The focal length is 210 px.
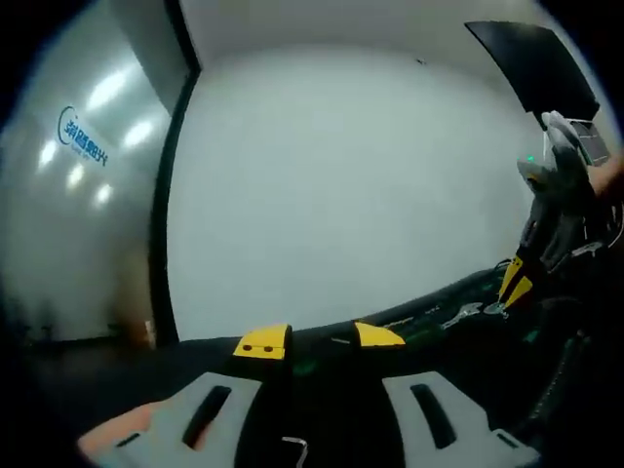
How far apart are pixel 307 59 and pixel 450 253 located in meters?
1.328

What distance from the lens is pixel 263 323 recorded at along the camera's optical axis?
0.589 meters

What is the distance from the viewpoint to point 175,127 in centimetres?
73.1

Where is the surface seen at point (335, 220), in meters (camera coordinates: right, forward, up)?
(0.065, 0.687, 0.043)

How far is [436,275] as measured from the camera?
66.2 centimetres

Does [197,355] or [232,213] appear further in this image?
[232,213]

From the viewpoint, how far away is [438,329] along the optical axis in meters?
0.215

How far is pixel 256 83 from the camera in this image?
0.860 meters

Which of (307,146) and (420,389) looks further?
(307,146)

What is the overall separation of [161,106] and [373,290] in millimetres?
1165

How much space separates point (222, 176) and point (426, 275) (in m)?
0.836

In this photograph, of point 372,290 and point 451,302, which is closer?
point 451,302

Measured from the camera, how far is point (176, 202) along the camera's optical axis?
66.6 cm

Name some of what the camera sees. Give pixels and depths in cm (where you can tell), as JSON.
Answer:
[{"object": "blue logo", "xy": [83, 136]}, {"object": "toolbox", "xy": [429, 310], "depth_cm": 32.3}]

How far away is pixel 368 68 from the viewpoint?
961 mm

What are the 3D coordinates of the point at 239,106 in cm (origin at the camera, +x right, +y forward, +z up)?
(-36.8, 80.5, 60.8)

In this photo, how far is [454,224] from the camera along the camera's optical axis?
71.9 cm

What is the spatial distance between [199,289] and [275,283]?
267 mm
